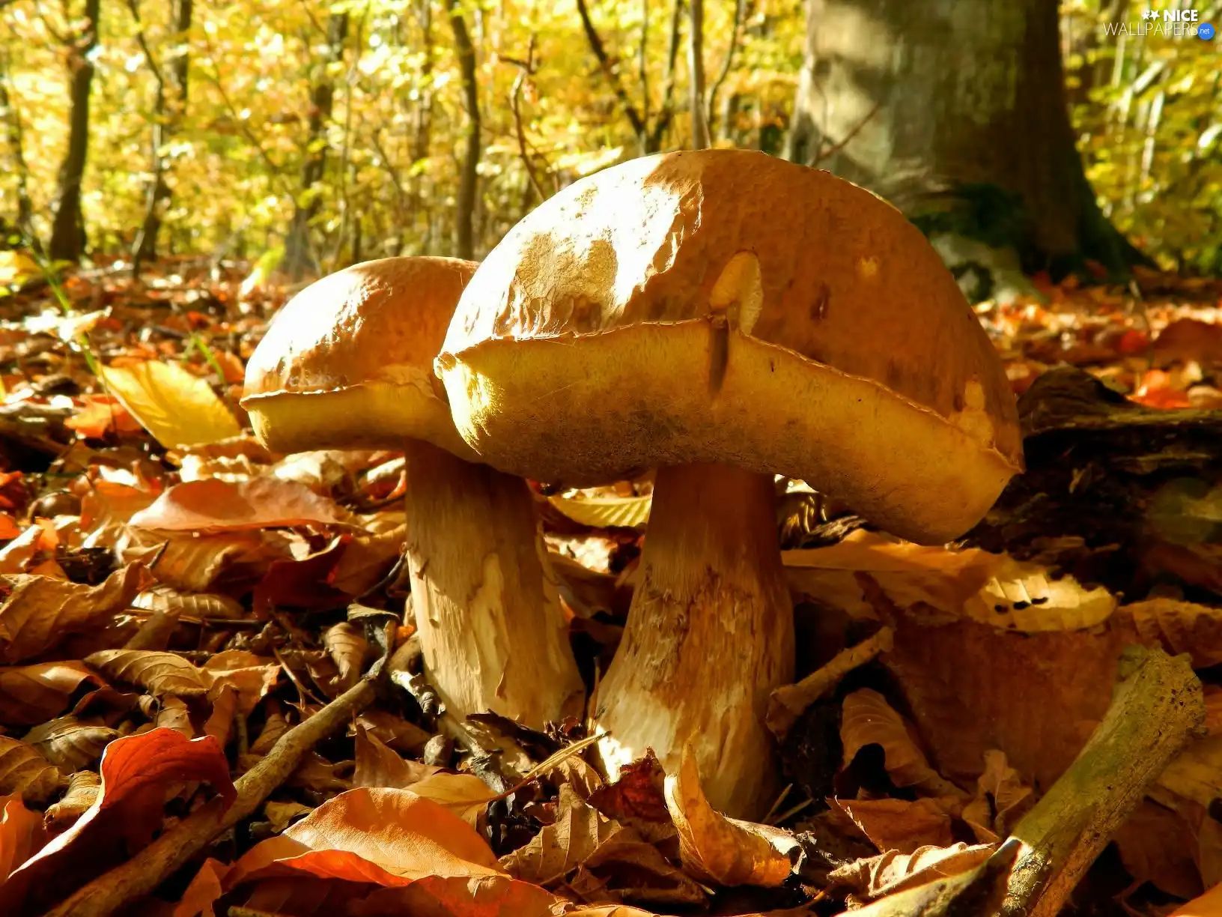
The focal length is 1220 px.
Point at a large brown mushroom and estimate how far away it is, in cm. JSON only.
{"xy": [726, 405], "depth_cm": 23.4}
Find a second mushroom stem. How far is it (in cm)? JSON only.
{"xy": [705, 636], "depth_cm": 28.7}
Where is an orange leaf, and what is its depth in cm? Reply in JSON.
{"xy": [239, 505], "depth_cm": 36.2}
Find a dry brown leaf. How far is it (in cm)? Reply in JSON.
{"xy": [946, 583], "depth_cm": 32.3}
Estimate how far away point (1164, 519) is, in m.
0.328
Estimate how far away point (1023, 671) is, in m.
0.282
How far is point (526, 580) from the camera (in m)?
0.328
